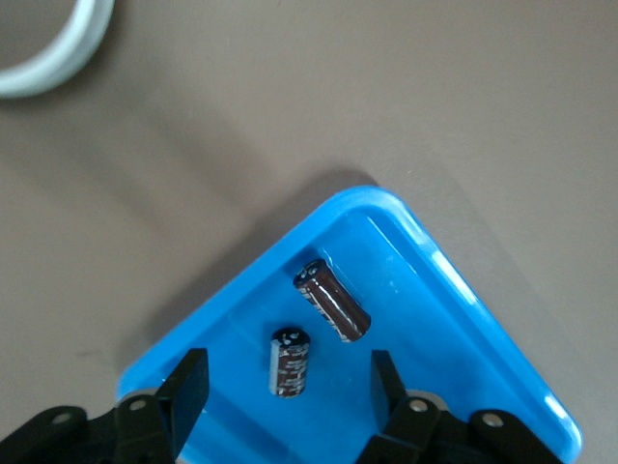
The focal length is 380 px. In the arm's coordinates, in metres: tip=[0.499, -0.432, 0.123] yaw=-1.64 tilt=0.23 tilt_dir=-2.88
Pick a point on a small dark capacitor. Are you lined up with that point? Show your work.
Small dark capacitor: at (291, 342)
Going straight down, the gripper lands at: (285, 269)
Offset right in the image ~ 0.002 m
Offset up in the image ~ -0.053 m
Image right, in the arm's axes = (cos(yaw), sin(yaw)) = (cos(-1.64), sin(-1.64)) = (-0.069, -0.998)
Image up, in the arm's axes = (-sin(yaw), cos(yaw)) = (0.998, -0.069)
Move = offset right * image right + offset up * image up = 0.002 * (-0.069, -0.998) + (-0.053) * (0.998, -0.069) = (-0.053, 0.002) m
Target = tip + move = (0.499, -0.432) + (-0.053, 0.002) = (0.446, -0.430) m
Distance to move = sqrt((-0.053)**2 + 0.002**2) = 0.053 m
Lined up (within 0.02 m)? 0.053 >= 0.02, so no
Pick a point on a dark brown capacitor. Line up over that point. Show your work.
Dark brown capacitor: at (316, 280)
Going straight down, the gripper lands at: (285, 269)
Offset right in the image ~ 0.021 m
Offset up in the image ~ 0.000 m
Image right, in the arm's axes = (cos(yaw), sin(yaw)) = (cos(-1.64), sin(-1.64)) = (-0.069, -0.998)
Image up, in the arm's axes = (-sin(yaw), cos(yaw)) = (0.998, -0.069)
Move = offset right * image right + offset up * image up = 0.021 * (-0.069, -0.998) + 0.000 * (0.998, -0.069) = (-0.001, -0.021) m
Target = tip + move = (0.499, -0.432) + (-0.001, -0.021) = (0.498, -0.453) m
Distance to move = sqrt((-0.001)**2 + (-0.021)**2) = 0.021 m
Lined up before moving (within 0.02 m)? 0.021 >= 0.02, so no
